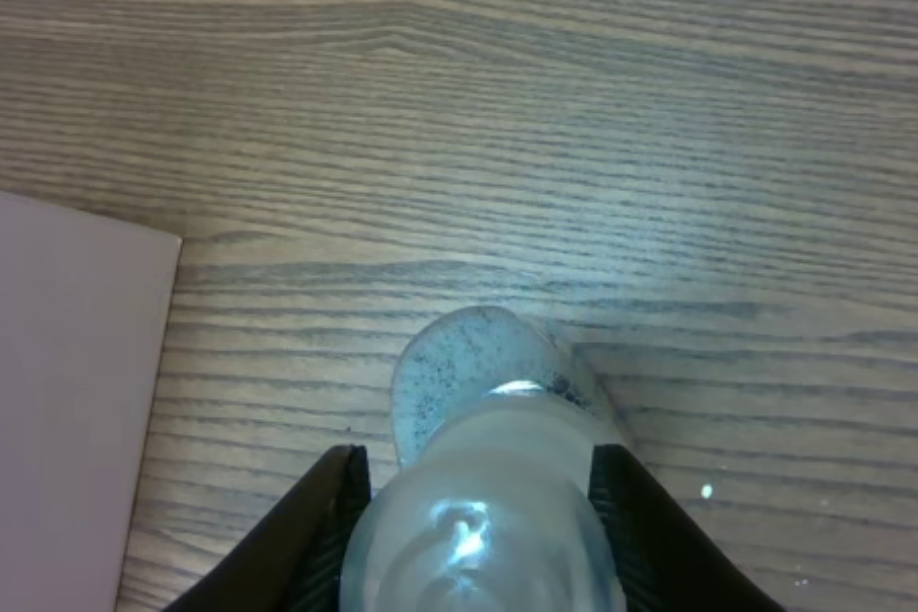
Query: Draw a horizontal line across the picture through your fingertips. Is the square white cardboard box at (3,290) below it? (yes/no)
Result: No
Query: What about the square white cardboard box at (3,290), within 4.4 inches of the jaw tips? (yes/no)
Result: No
